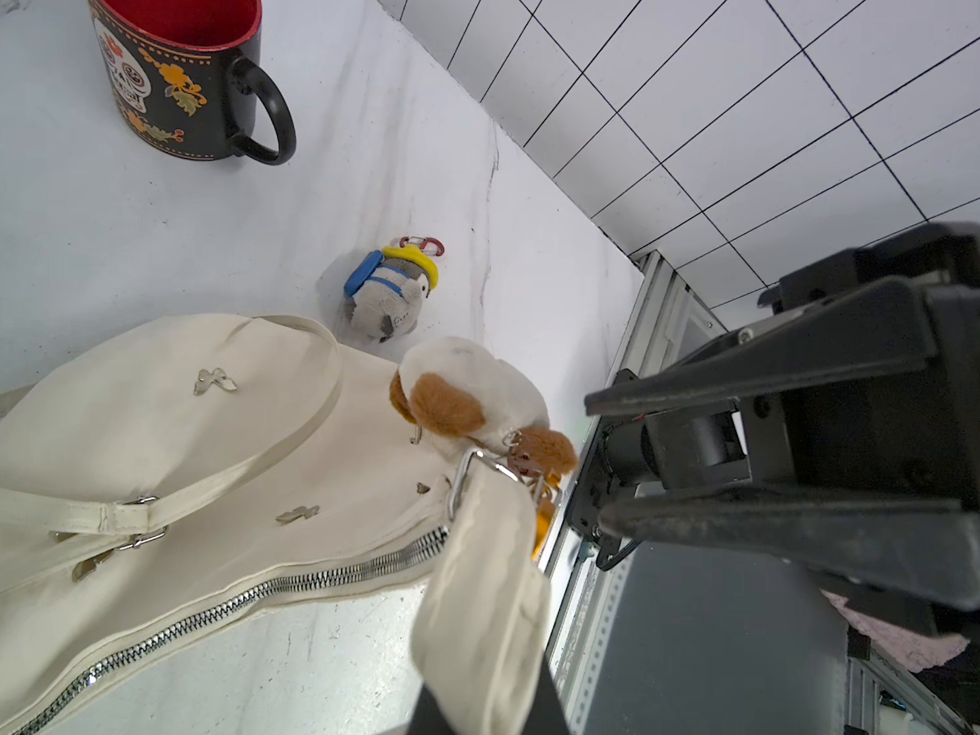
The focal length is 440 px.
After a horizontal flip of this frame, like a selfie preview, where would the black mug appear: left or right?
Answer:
right
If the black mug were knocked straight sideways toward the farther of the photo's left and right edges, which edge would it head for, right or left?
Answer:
right
